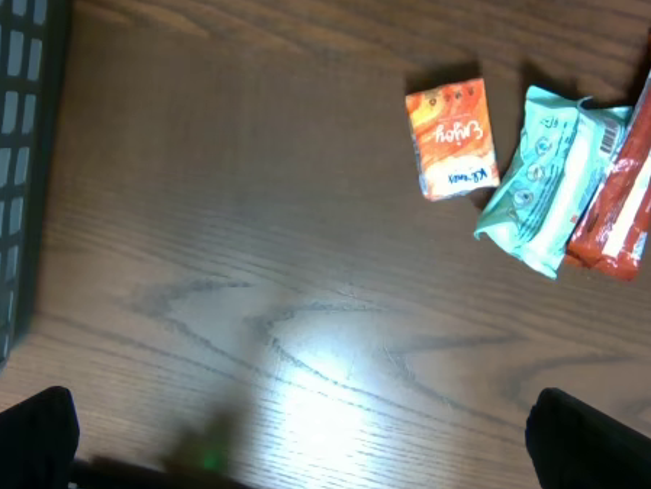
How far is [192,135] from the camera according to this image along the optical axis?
1.187 ft

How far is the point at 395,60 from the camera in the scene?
0.347m

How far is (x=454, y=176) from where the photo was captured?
12.77 inches

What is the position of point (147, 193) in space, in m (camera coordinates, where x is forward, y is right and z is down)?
(0.371, -0.143, -0.041)

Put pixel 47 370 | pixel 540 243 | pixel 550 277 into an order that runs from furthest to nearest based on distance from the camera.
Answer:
1. pixel 47 370
2. pixel 550 277
3. pixel 540 243

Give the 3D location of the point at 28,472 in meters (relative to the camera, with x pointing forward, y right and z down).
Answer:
(0.078, -0.052, 0.040)

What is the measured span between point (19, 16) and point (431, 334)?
0.362 m

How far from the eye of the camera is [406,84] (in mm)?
349

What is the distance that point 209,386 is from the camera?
399 millimetres

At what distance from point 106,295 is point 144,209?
0.082 meters

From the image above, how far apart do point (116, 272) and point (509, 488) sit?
1.244 feet

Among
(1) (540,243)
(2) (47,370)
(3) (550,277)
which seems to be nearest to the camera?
(1) (540,243)

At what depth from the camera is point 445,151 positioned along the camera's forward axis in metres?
0.322

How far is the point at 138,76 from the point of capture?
0.355 metres

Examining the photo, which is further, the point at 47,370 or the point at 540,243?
the point at 47,370

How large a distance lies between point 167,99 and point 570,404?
34.8cm

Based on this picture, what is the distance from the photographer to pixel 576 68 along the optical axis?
34.4 cm

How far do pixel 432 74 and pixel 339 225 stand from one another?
13.0 cm

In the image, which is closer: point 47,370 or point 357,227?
point 357,227

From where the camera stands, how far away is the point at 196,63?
352 mm

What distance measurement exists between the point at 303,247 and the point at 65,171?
0.665 ft

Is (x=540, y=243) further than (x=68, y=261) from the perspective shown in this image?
No

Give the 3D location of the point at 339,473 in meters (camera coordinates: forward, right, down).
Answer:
(0.409, 0.012, 0.200)
